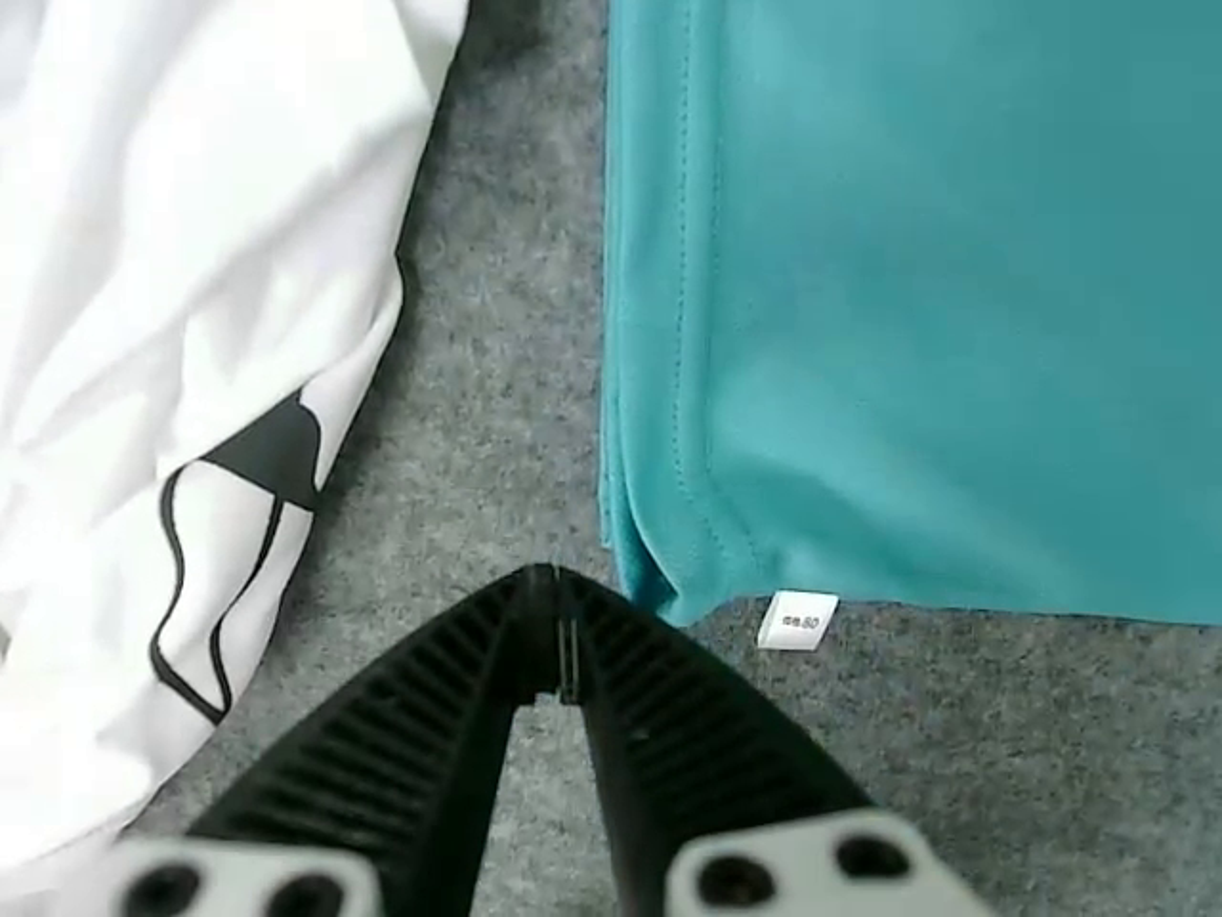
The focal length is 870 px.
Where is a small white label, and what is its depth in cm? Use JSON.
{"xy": [799, 621], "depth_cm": 19.6}
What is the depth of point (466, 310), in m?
0.177
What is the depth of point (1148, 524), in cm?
18.6
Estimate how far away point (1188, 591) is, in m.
0.191
